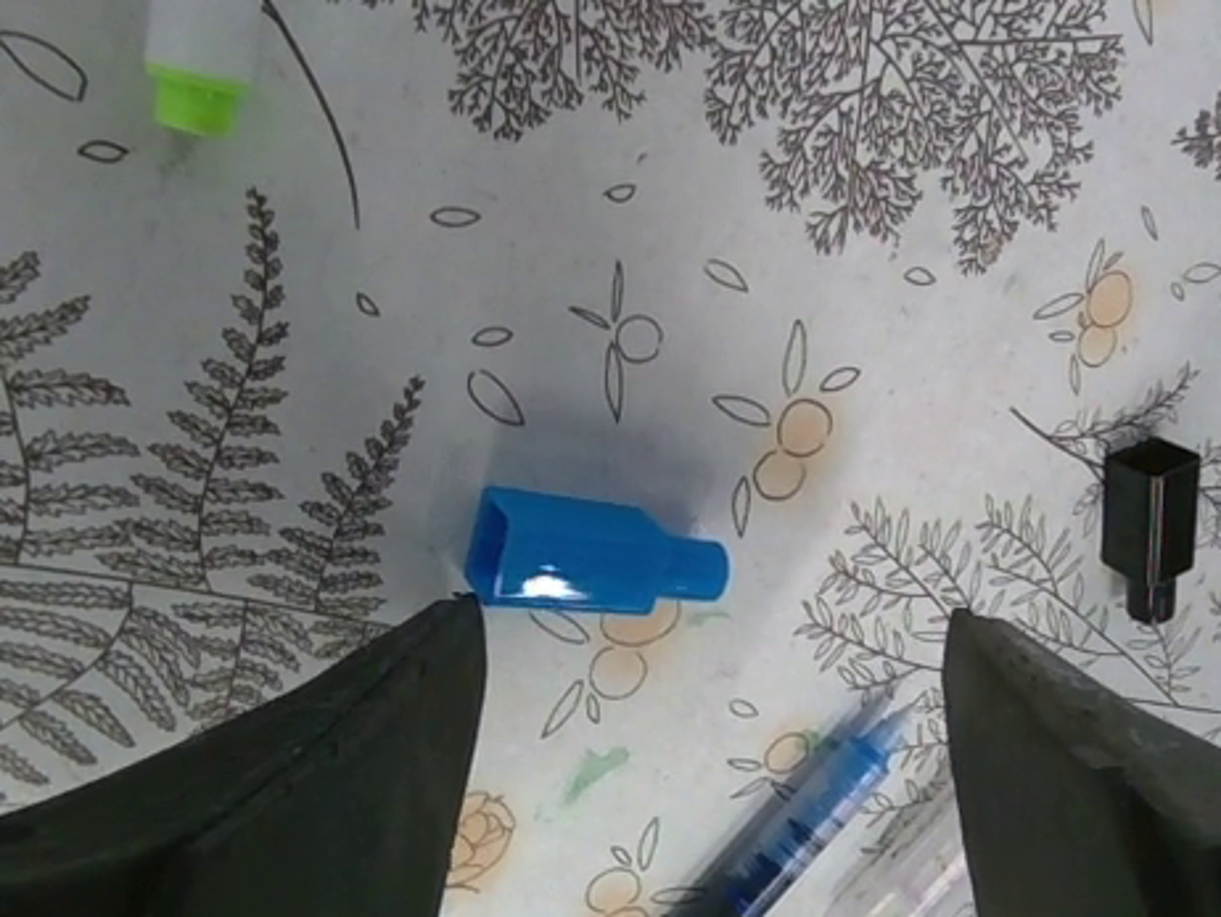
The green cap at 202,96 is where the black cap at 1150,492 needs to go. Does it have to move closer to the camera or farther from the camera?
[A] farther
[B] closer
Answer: [B] closer
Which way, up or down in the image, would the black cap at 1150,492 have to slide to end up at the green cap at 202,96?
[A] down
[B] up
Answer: [B] up
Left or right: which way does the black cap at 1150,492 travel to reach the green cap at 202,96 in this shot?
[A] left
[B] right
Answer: [A] left
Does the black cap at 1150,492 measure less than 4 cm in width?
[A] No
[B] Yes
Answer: [B] Yes
